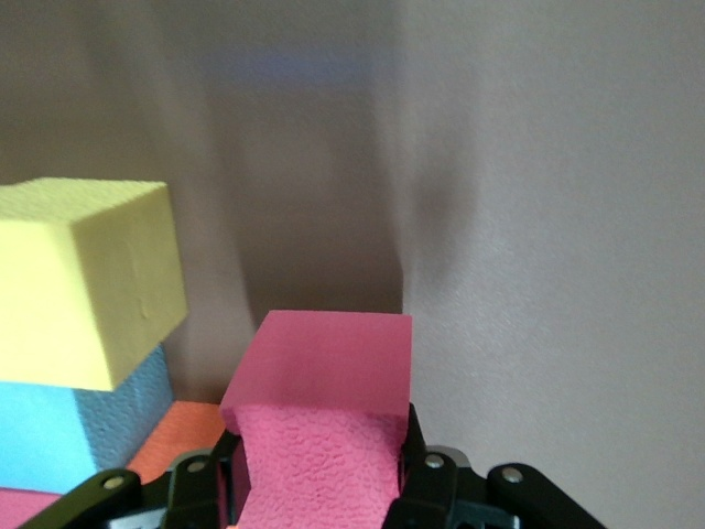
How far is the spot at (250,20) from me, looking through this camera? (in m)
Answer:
0.157 m
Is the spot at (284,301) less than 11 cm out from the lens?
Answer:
nope
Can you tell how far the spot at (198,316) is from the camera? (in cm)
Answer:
20.8 cm
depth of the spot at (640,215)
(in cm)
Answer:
16.8 cm
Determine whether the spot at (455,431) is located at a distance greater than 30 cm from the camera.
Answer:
nope
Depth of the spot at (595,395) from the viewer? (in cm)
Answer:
20.0 cm
